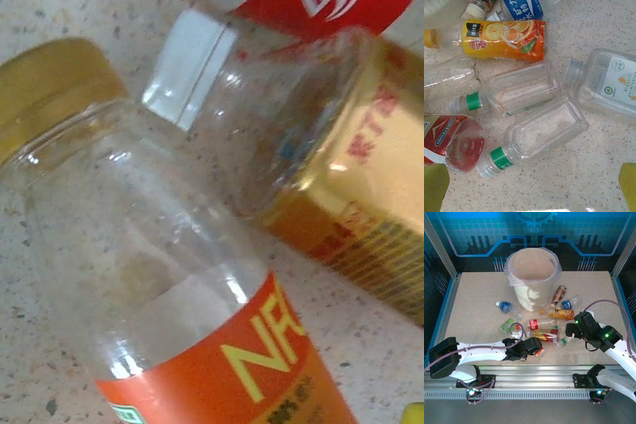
Determine if the end effector, advanced 2 centimeters along its pointing direction, would still be short of the gold-labelled bottle at (x=389, y=210).
Answer: yes
Determine if the end effector, advanced 2 centimeters along its pointing direction, would still be short of the orange-labelled bottle at (x=212, y=375).
Answer: no
How far laterally do the gripper fingers have to travel to be aligned with the gold-labelled bottle at (x=389, y=210) (cm)? Round it. Positive means right.
Answer: 5
